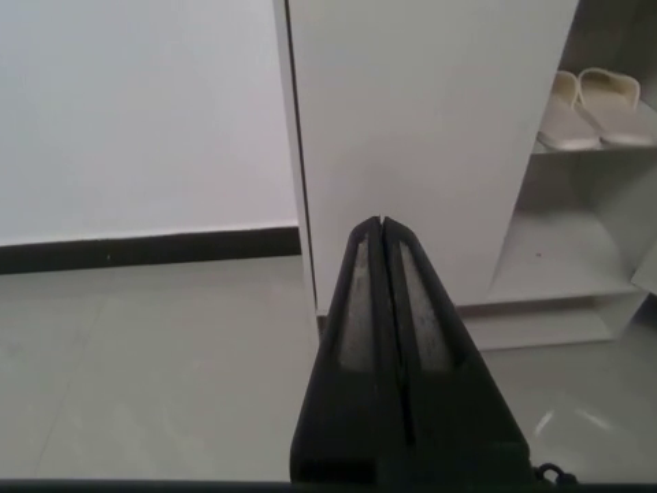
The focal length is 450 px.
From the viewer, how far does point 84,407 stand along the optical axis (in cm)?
65.7

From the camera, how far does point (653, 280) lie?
0.586 m

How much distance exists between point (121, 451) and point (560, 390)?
25.14 inches

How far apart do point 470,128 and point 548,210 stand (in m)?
0.382

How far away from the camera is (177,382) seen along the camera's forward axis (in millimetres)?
677

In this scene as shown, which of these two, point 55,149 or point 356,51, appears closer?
point 356,51

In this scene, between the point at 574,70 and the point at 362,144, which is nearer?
the point at 362,144

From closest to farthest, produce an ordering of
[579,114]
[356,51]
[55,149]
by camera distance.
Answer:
1. [356,51]
2. [579,114]
3. [55,149]

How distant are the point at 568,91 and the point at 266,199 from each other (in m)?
0.475

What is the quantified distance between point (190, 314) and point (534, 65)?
61.9 centimetres

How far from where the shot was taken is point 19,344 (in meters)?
0.730

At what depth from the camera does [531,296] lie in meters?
0.613

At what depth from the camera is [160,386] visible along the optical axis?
67.5 cm

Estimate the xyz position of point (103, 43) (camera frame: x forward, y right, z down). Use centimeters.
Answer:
(59.3, -29.6, -26.7)

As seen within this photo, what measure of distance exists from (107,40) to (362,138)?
40.1 centimetres

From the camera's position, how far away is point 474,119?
0.413 metres

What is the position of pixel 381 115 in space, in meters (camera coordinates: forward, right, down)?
(0.404, 0.047, -0.119)

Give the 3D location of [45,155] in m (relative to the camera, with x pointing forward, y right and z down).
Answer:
(0.688, -0.431, -0.139)

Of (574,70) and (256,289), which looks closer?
(574,70)

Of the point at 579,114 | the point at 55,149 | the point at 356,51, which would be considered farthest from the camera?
the point at 55,149

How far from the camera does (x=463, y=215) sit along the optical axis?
0.492m

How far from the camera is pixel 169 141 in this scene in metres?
0.683

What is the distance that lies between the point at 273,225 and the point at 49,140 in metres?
0.359
